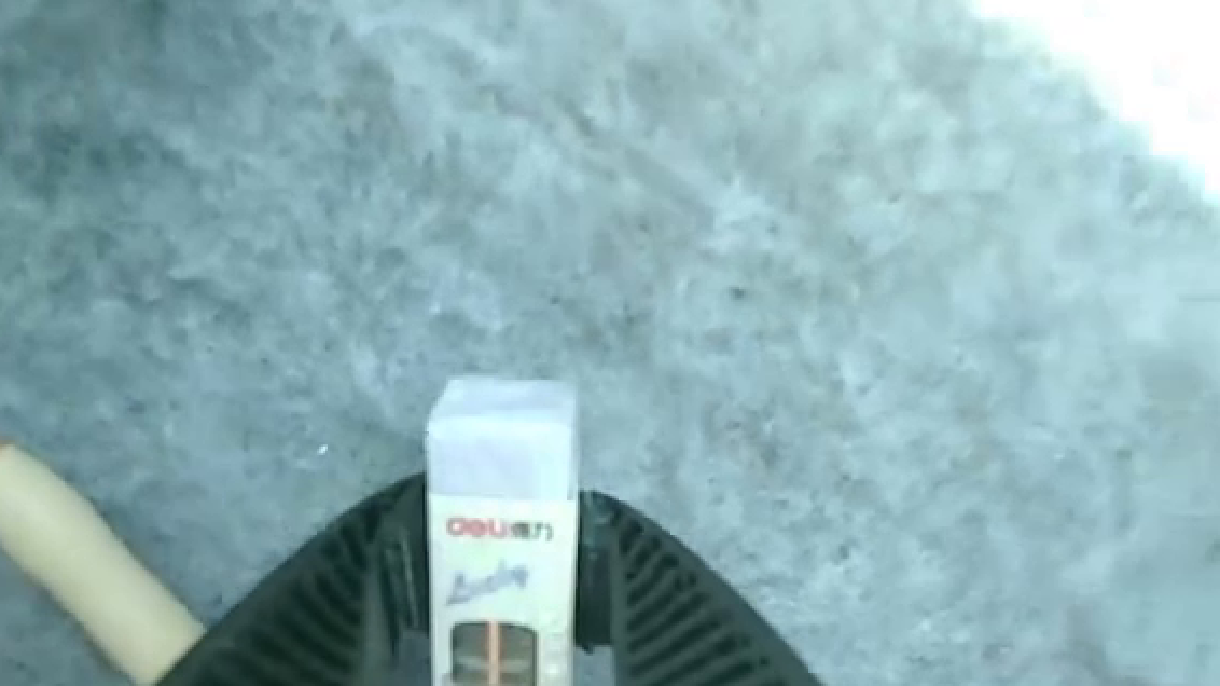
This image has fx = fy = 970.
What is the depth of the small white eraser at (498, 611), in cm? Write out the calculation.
Actual size ≈ 1.7 cm
Opposite edges: (430, 611), (574, 611)
Size in the image = 574 − 430 = 144 px
Distance from the camera = focal length × actual size / size in the image = 970 × 1.7 / 144 = 11.5 cm
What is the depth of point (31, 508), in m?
0.12
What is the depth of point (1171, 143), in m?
0.13
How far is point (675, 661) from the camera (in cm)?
9.5
